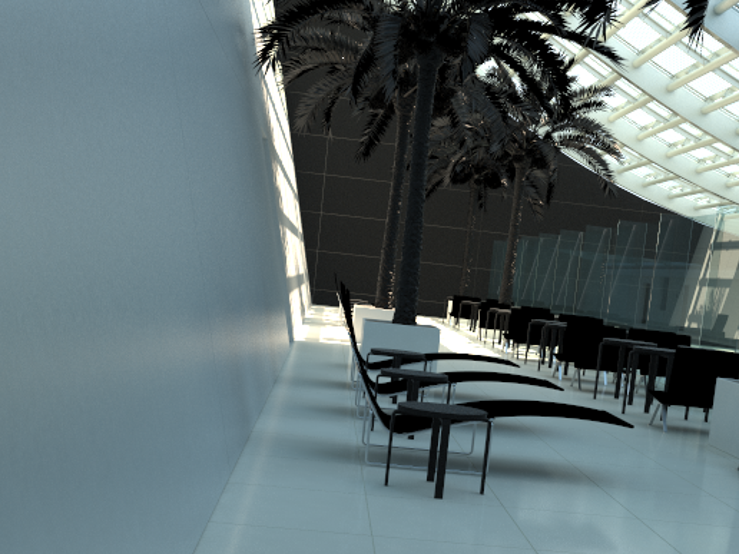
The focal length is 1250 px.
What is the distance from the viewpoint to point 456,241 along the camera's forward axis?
4157 centimetres

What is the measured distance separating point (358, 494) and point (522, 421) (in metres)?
5.09

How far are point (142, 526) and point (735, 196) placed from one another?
3303cm

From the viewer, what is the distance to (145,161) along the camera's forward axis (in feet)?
18.5

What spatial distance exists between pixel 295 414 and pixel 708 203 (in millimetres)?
31304

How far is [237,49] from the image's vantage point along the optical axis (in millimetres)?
14787

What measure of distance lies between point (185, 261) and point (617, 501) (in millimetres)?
3192

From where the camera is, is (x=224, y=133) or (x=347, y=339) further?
(x=347, y=339)

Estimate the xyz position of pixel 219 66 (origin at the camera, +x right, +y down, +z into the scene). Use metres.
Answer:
(-1.30, -1.82, 11.42)

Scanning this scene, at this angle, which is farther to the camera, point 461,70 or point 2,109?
point 461,70

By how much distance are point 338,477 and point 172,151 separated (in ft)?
7.52

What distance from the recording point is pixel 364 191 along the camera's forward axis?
4147cm

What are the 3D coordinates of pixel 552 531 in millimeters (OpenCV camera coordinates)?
(990, 1379, 6626)

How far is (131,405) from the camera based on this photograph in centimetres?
437

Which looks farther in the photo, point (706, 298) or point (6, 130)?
point (706, 298)

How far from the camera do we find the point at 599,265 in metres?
24.9

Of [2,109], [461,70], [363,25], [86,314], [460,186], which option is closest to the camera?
[2,109]

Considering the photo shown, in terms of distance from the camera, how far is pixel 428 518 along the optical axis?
6666 millimetres

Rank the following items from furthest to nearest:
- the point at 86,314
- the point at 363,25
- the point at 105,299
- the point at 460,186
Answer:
the point at 460,186, the point at 363,25, the point at 105,299, the point at 86,314

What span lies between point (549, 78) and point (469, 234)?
21.8 m

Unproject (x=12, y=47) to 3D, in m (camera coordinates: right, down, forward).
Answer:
(-0.92, -0.58, 3.39)

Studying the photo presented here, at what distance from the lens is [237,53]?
1466 centimetres

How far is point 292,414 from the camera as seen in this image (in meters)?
10.8
